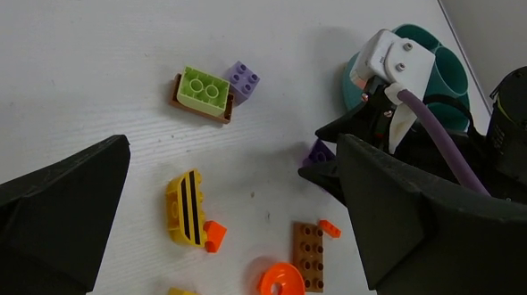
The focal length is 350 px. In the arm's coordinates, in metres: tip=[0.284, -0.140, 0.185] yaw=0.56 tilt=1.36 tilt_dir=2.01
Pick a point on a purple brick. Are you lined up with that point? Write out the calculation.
Purple brick: at (244, 81)
Going straight down, the gripper lands at: (133, 203)
Error right in the picture ≈ 0.093 m
Error up in the picture ≈ 0.129 m
Picture right, in the arm's axes = (cos(yaw), sin(yaw)) = (cos(0.56), sin(0.56)) = (0.847, 0.531)
Picture up, in the arm's axes = (-sin(yaw), cos(yaw)) = (-0.531, 0.847)
Move = error right × picture right + error up × picture up = 0.093 × (0.847, 0.531) + 0.129 × (-0.531, 0.847) = (0.010, 0.159) m
New position = tip + move = (0.284, -0.140) + (0.010, 0.159) = (0.294, 0.019) m
Length of the move = √(0.010² + 0.159²) = 0.159 m
Lined up (within 0.02 m)? 0.159 ≥ 0.02, so no
